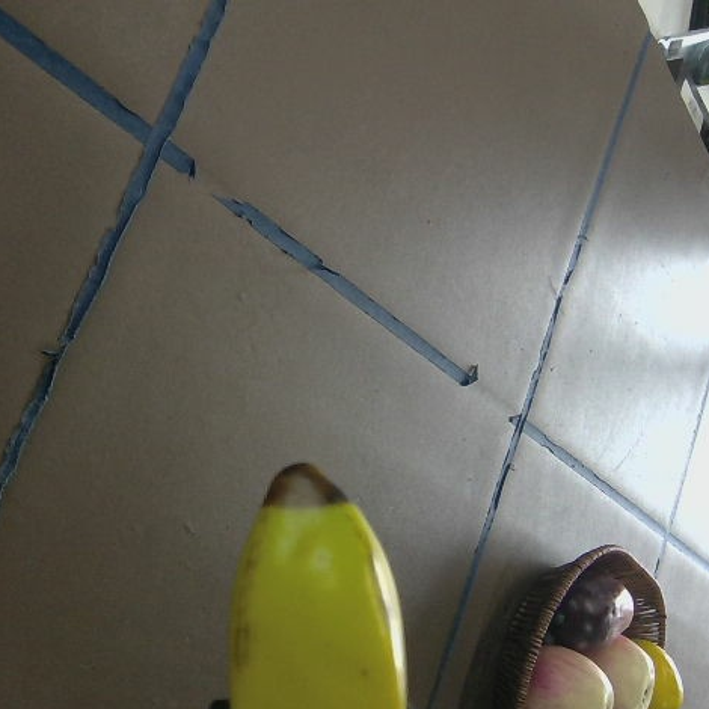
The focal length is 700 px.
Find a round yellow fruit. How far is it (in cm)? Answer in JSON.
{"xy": [669, 693], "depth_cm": 66.4}
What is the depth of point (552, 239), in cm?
58.0
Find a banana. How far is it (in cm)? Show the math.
Pixel: (316, 614)
Edge pixels: (234, 593), (395, 593)
Size in pixels = 395 - 234 = 161 px
Physical size ≈ 3.1 cm
Depth = focal length × physical size / size in pixels = 700 × 3.1 / 161 = 13.5 cm
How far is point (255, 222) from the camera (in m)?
0.376
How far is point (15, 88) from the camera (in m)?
0.287
